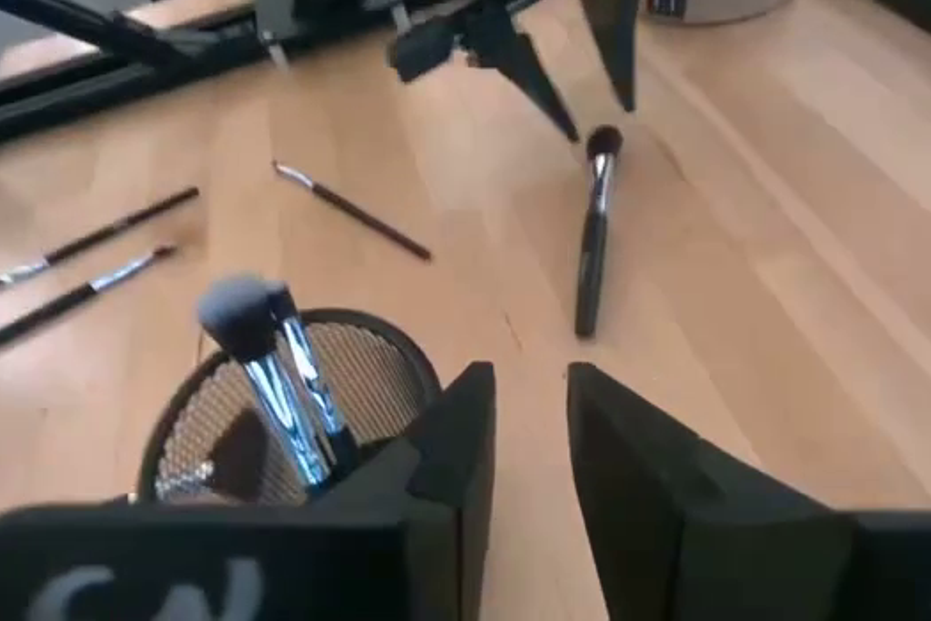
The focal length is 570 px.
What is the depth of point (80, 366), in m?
0.326
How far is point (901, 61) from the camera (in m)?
0.344
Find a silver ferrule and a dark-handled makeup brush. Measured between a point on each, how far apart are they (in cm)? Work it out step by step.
Silver ferrule: at (272, 382), depth ≈ 17.4 cm
Dark-handled makeup brush: at (607, 141), depth ≈ 34.7 cm
Offset in the image plane ≈ 18.7 cm
Depth offset = 34.7 − 17.4 = 17.3 cm
Total distance = √(offset in the image plane² + depth offset²) = √(18.7² + 17.3²) = 25.5 cm
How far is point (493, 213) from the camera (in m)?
0.336
